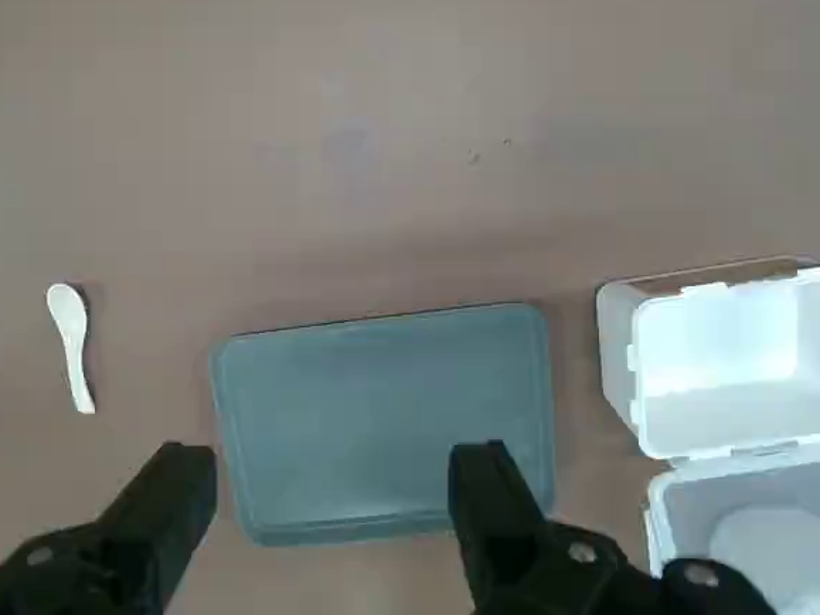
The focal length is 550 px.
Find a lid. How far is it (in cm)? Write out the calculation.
Location: (343, 415)
Edge pixels: (224, 446), (551, 406)
Size in the image = sqrt((551 - 224)^2 + (446 - 406)^2) = 329 px
Physical size ≈ 35.5 cm
Distance = focal length * physical size / size in the image = 550 * 35.5 / 329 = 59.3 cm
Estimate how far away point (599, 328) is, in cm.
55.3
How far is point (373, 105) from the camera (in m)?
0.529
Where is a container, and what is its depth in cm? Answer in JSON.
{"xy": [711, 349], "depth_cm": 56.2}
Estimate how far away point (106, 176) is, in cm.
54.6
